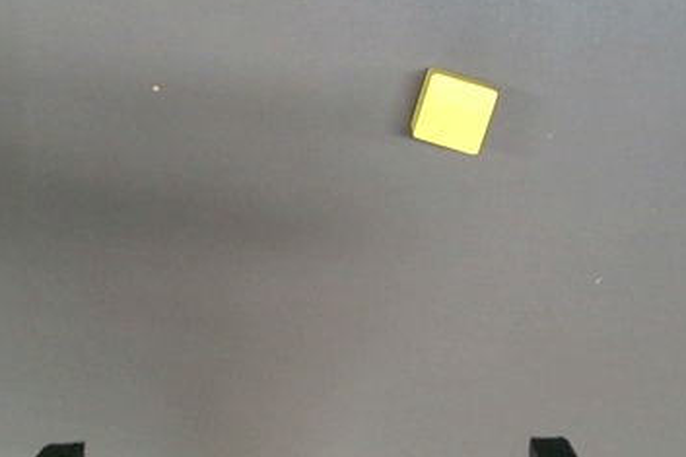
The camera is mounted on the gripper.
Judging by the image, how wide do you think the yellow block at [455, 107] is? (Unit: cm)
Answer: 5.3 centimetres
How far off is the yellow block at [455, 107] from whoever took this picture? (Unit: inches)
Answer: 21.3 inches
